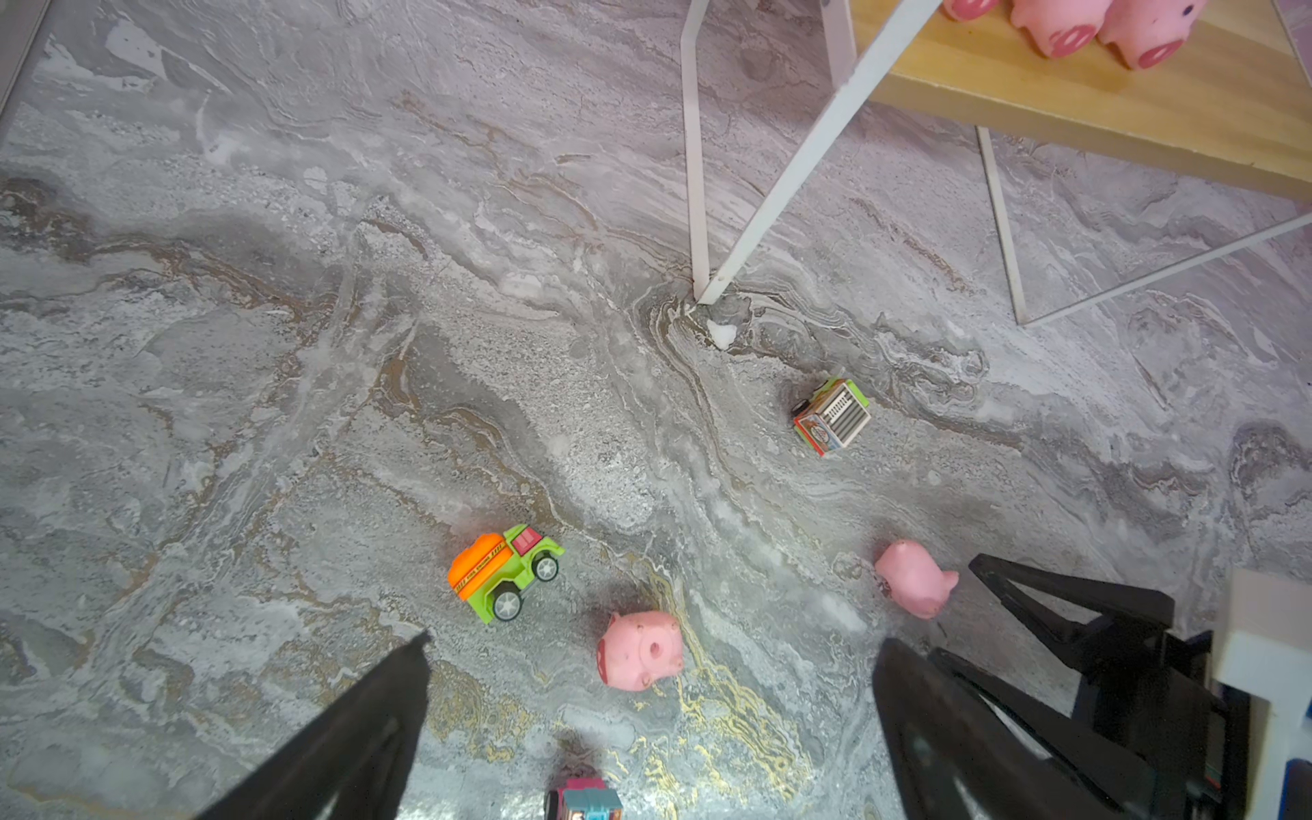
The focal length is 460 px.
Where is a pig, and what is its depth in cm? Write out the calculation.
Location: (639, 650)
Opposite edges: (596, 653), (682, 650)
Apparent span = √((682 - 596)² + (653 - 650)²) = 86 px
Real span ≈ 4.3 cm
Depth = focal length × real span / apparent span = 460 × 4.3 / 86 = 23.0 cm
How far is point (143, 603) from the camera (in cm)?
20.0
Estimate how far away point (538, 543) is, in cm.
22.1
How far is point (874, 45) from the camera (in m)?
0.144
